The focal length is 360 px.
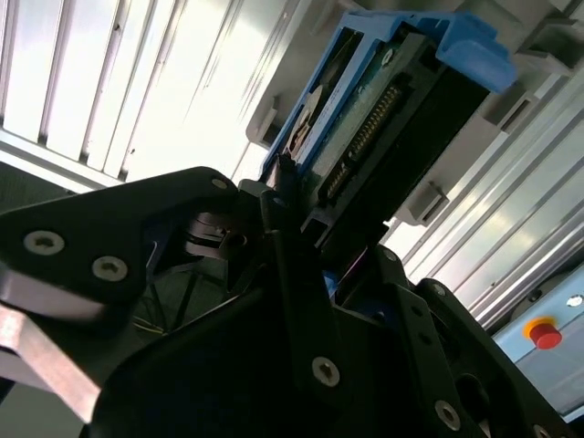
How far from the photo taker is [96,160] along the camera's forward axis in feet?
1.184

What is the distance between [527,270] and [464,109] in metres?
0.419

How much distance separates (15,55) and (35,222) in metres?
0.341

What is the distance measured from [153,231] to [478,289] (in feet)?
1.486

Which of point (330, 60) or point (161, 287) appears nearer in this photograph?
point (330, 60)

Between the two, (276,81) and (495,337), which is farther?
(495,337)

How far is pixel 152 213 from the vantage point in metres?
0.087

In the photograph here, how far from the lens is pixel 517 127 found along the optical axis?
0.341 metres

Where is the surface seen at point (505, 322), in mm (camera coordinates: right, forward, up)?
(273, 453, -133)

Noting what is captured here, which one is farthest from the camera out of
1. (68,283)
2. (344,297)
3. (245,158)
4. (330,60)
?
(245,158)

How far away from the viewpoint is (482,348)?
10.0cm

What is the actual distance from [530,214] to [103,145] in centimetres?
45.2

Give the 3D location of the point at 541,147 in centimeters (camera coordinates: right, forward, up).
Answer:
(24.6, 35.1, 6.9)

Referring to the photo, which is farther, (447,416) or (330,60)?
(330,60)

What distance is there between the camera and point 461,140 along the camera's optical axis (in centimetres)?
33.9

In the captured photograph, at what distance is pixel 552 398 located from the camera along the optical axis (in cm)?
50.0

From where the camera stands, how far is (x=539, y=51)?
288mm

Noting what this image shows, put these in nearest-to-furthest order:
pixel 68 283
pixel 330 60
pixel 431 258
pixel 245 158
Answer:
pixel 68 283 → pixel 330 60 → pixel 245 158 → pixel 431 258

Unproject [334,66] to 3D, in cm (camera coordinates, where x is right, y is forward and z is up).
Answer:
(2.3, 19.1, 8.0)

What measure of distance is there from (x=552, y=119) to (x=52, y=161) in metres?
0.488

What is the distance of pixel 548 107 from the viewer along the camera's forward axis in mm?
331

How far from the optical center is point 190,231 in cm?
10.4

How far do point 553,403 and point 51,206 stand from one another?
2.168 feet
